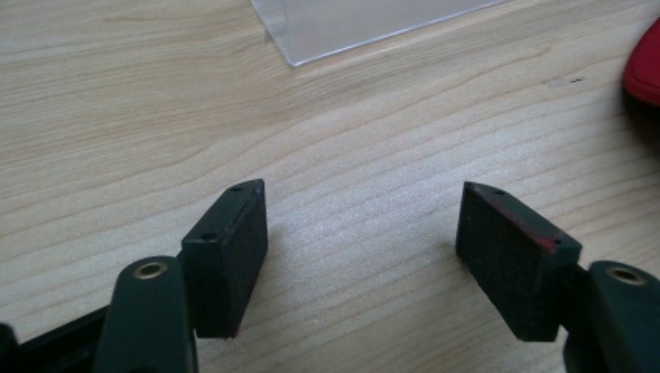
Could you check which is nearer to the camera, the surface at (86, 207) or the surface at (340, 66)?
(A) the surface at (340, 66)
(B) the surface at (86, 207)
(B)
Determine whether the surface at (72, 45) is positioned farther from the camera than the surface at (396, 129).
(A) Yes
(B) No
(A)
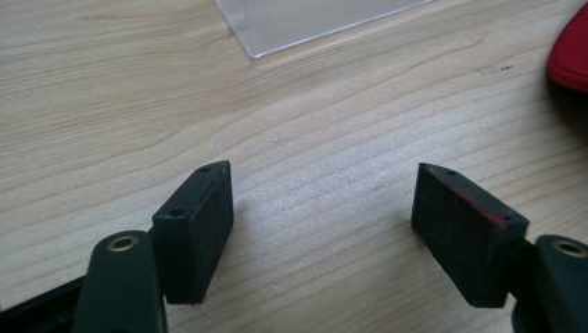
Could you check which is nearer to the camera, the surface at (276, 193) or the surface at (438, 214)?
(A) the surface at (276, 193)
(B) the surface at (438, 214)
(B)
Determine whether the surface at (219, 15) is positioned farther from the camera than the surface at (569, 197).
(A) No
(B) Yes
(B)
